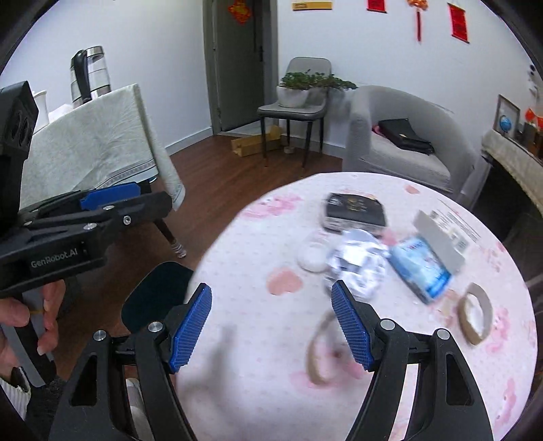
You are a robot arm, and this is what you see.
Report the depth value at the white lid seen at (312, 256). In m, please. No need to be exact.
That's 0.20 m.

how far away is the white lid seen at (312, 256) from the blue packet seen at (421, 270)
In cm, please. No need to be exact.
roughly 11 cm

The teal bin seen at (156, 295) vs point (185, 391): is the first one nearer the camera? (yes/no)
no

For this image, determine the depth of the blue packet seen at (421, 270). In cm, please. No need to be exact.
Around 16 cm.

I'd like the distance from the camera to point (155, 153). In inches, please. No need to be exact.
Roughly 20 in.

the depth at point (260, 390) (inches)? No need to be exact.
Depth: 4 in.

